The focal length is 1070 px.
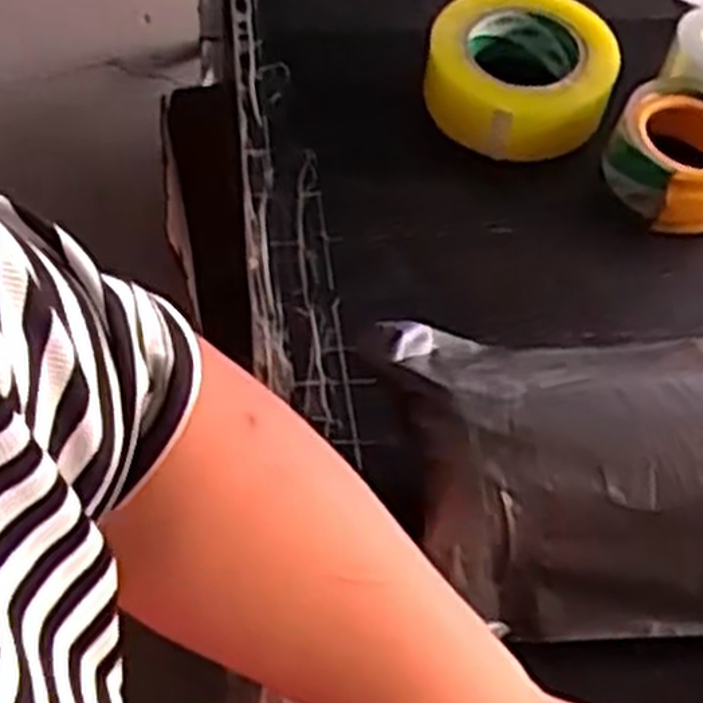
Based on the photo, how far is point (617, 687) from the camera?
554 mm

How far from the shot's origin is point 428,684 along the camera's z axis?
16.48 inches

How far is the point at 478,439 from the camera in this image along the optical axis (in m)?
0.50

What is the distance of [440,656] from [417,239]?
1.088 feet

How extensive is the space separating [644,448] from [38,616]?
29.3 centimetres

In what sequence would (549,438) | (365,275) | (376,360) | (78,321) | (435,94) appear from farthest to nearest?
(435,94) → (365,275) → (376,360) → (549,438) → (78,321)

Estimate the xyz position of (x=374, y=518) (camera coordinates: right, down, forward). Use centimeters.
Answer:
(0.9, 6.6, 43.1)

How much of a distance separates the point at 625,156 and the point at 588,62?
0.229 feet

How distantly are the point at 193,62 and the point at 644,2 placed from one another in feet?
3.62

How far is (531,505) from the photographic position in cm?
49.6

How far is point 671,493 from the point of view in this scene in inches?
19.56

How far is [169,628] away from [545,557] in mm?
179

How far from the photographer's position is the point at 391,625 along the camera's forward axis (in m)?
0.42

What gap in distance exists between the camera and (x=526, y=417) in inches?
19.67

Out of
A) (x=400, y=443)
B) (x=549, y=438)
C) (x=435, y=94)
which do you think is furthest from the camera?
(x=435, y=94)

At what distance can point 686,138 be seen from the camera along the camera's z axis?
0.72 metres

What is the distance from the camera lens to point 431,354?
0.55 m

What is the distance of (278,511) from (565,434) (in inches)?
6.01

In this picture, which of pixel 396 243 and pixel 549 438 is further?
pixel 396 243

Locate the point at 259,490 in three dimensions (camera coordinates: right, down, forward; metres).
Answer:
(-0.035, 0.052, 0.407)

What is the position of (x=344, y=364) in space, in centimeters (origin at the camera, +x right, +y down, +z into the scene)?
(-0.5, 0.7, 64.2)

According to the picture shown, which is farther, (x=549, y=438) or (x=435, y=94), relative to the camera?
(x=435, y=94)

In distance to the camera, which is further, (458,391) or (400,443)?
(400,443)
